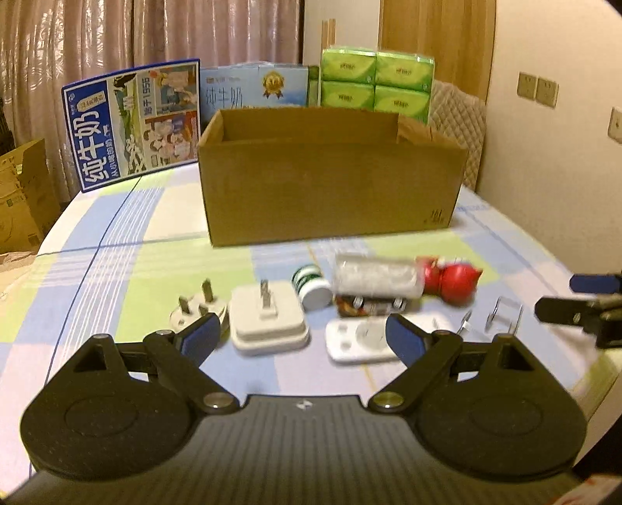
From the red toy located at <452, 280> to the green-capped bottle located at <311, 284> it is fourteen centimetres.
Taking the round plug located at <196, 307> as the reference, the light blue milk carton located at <252, 87> is farther away by twenty-nine centimetres.
In this image, the depth of the white remote located at <359, 342> is roughly twenty-two centimetres.
The open cardboard box located at <330, 175> and the white adapter located at <268, 316> are seventeen centimetres apart.
Seen from the camera, the red toy located at <452, 280> lies at a depth of twenty-five centimetres.
The distance of the spot at pixel <92, 254> from the white remote located at <359, 342> is about thirty-five centimetres.
The camera is separated from the open cardboard box located at <330, 175> by thirty-one centimetres.
The light blue milk carton located at <252, 87> and the spot at pixel <529, 106> sit about eighty-eight centimetres from each other.
